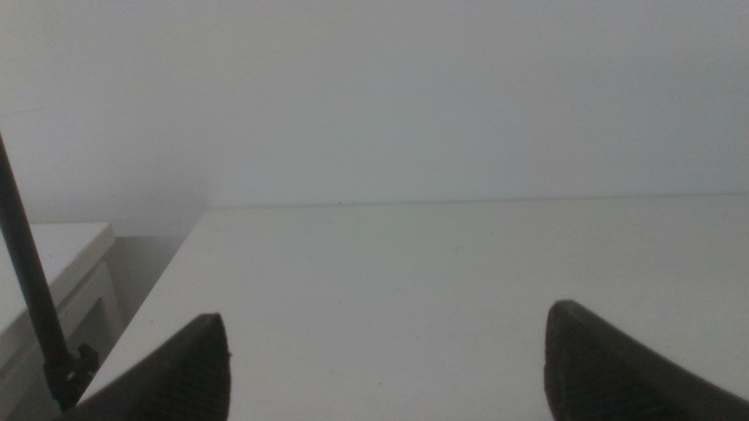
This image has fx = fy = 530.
How far is the thin dark rod near x=29, y=275 beyond where the jaws currently end, along the gripper axis? Report lengths in cm. No need to be exact.
Answer:
29cm
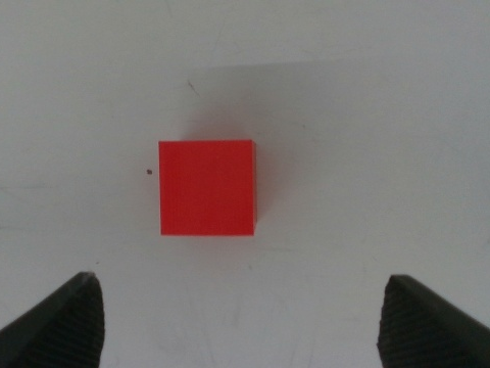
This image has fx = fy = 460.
How far is the red cube near x=207, y=189 beyond where the jaws currently end, along the gripper axis? Report lengths in cm. No need to be exact.
Answer:
13cm
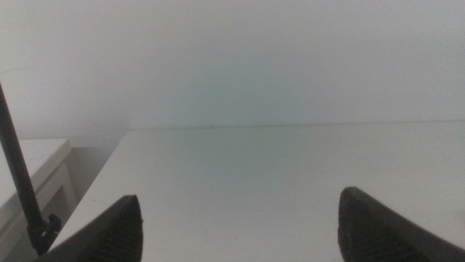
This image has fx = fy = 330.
How far is the thin dark rod near x=19, y=181 beyond where the jaws currently end, along the gripper axis? Report lengths in cm. No need to be exact.
Answer:
29cm
